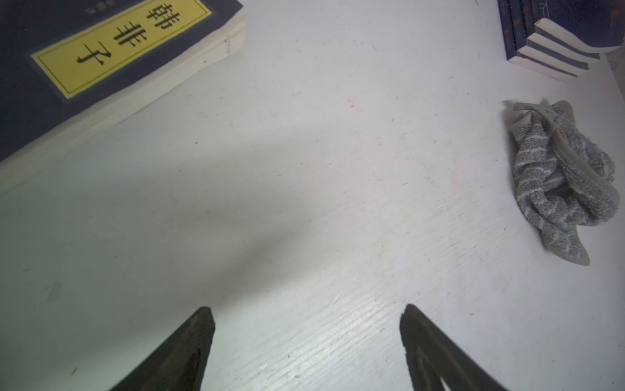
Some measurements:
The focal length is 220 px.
What's the depth of the spot at pixel (364, 51) in this frame, in mm?
Answer: 204 millimetres
Checking: how far is the spot at pixel (422, 262) from my camera right now, in mm?
Answer: 189 millimetres
Is the spot at pixel (417, 66) farther from the camera than the spot at pixel (284, 312), or is it the other way around?
Answer: the spot at pixel (417, 66)
Find the distance between the spot at pixel (467, 77) and the camera. (Unit: mm)
Answer: 248 millimetres
Depth reading at the spot at pixel (71, 19), in mm?
Answer: 122 millimetres
Give the depth of the spot at pixel (99, 226) relative to the camera. (Unit: mm)
Answer: 123 millimetres
